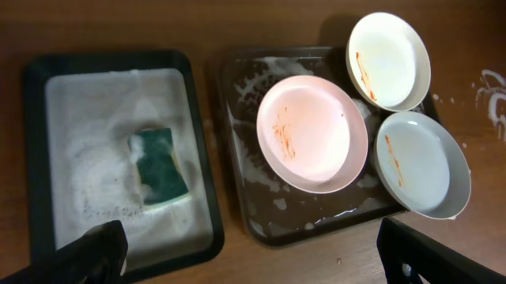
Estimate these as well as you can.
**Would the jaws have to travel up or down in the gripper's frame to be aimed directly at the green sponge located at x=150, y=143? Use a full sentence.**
In the gripper frame, the vertical direction toward the green sponge located at x=150, y=143 is down.

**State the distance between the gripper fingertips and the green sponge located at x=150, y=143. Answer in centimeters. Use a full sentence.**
The green sponge located at x=150, y=143 lies roughly 24.6 cm from the fingertips.

